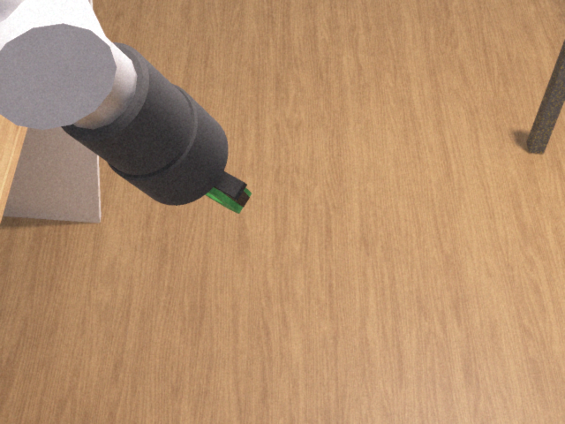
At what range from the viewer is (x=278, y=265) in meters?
1.965

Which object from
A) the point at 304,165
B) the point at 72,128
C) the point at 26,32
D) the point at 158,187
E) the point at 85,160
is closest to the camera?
the point at 26,32

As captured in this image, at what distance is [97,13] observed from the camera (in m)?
2.505

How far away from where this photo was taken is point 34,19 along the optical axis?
0.522 meters

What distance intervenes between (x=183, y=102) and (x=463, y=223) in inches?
59.38

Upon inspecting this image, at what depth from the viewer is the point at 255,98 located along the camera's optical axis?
2.330m

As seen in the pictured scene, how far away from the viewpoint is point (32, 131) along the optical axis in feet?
5.971

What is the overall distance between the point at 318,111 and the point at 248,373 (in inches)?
30.50

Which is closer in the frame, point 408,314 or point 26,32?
point 26,32

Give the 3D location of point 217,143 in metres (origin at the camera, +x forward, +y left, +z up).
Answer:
(0.709, 0.047, 0.050)

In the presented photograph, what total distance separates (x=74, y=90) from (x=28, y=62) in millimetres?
34

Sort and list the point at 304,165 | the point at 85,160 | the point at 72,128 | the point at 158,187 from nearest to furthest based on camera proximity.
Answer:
1. the point at 72,128
2. the point at 158,187
3. the point at 85,160
4. the point at 304,165

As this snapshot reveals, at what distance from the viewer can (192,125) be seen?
0.678 m

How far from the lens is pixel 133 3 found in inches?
100.57

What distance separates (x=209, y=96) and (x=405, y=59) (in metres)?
0.536

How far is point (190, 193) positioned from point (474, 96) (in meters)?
1.817

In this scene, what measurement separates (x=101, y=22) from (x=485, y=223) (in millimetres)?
1093

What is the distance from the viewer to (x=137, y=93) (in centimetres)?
61.9

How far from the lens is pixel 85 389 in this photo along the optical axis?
5.622 ft

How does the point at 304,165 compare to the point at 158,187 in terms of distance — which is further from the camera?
the point at 304,165

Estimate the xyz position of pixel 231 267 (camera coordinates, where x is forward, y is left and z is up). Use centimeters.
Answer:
(194.9, 10.1, -11.0)

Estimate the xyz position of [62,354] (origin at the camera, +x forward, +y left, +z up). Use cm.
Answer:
(176.0, 39.7, -25.7)
